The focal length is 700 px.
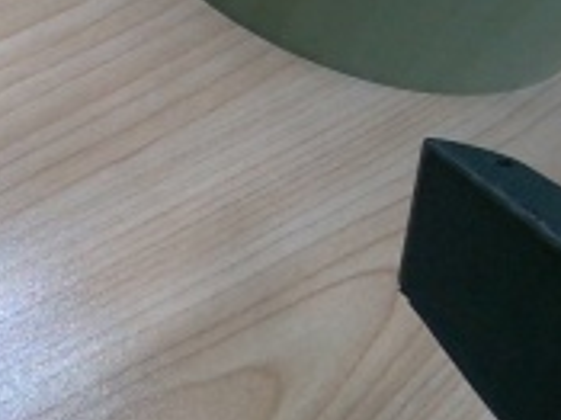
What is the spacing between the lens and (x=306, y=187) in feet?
0.545

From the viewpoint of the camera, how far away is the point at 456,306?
0.344 feet

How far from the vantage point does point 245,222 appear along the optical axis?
6.07 inches

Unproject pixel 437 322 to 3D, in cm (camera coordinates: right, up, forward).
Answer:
(2.2, -1.6, 11.0)

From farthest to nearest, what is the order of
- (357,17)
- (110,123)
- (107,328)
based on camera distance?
(357,17) > (110,123) > (107,328)

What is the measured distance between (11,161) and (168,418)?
6.3 cm

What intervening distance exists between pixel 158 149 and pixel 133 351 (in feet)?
0.163

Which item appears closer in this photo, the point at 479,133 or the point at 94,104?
the point at 94,104

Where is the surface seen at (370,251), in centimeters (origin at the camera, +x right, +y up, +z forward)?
(1.9, -0.9, 16.2)

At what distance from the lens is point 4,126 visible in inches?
5.71

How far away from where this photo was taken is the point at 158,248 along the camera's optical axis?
0.467 feet

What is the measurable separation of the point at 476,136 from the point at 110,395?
0.401 ft

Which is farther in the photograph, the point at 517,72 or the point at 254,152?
the point at 517,72

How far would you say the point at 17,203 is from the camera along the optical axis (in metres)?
0.136

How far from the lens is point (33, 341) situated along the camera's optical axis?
0.399 feet

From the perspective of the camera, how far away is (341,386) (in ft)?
0.461

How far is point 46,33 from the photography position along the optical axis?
0.540 feet

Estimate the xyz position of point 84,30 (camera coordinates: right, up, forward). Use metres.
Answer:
(-0.049, 0.046, 0.170)

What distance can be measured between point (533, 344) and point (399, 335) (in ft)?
0.208

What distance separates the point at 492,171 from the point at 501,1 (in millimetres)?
89

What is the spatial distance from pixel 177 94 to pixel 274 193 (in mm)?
34

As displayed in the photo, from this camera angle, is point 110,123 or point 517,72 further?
point 517,72

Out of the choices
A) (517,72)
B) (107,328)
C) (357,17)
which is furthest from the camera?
(517,72)
